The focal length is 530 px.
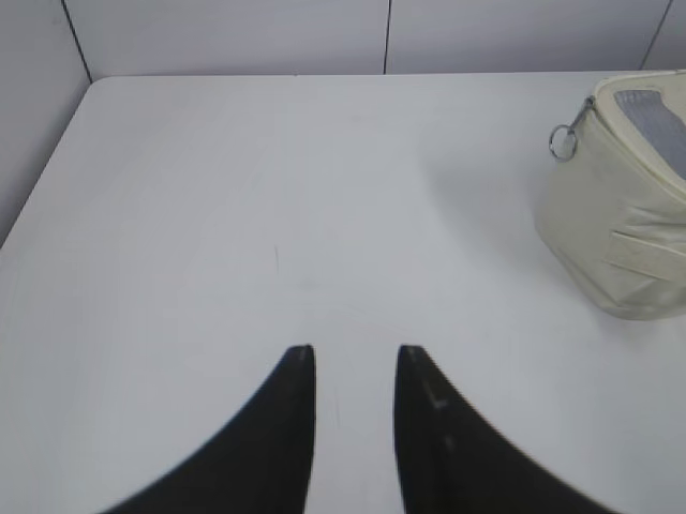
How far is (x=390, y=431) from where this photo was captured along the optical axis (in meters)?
0.370

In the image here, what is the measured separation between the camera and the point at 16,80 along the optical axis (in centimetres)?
54.7

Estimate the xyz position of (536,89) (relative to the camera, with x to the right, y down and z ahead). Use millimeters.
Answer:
(250, -194, 686)

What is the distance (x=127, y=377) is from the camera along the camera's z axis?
1.300 feet

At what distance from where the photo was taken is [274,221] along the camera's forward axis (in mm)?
512

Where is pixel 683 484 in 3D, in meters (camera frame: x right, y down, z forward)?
(0.224, 0.161, 0.348)

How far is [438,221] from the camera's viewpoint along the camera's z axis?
51.5 cm

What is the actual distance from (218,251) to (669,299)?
37.9 centimetres

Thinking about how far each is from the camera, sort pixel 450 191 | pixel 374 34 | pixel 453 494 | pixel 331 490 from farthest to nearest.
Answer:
pixel 374 34, pixel 450 191, pixel 331 490, pixel 453 494

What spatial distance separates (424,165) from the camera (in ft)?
1.886

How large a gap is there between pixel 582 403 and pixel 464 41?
0.519 meters

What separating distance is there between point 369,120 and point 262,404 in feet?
1.876

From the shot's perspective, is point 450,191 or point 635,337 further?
point 450,191

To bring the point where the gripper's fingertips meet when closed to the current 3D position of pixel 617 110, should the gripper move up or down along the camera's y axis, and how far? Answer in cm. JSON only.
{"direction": "up", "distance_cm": 13.3}

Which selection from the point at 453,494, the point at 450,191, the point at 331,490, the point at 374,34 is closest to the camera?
the point at 453,494

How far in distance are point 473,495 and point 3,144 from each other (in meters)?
0.591

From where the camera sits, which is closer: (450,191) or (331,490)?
(331,490)

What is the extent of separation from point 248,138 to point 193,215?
134mm

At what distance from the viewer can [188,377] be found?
397mm

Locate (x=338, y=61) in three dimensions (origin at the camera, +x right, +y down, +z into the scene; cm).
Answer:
(-0.7, -24.7, 73.2)

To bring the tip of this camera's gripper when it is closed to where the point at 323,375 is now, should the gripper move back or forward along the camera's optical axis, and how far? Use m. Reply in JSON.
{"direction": "forward", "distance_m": 0.278}

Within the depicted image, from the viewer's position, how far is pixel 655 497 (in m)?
0.343

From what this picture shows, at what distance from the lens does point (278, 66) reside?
2.392 ft

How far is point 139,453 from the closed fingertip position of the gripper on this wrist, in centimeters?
29.7

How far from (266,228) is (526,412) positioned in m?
0.275

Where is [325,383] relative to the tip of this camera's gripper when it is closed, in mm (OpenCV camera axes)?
(-16, 72, 274)

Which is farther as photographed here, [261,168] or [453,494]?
[261,168]
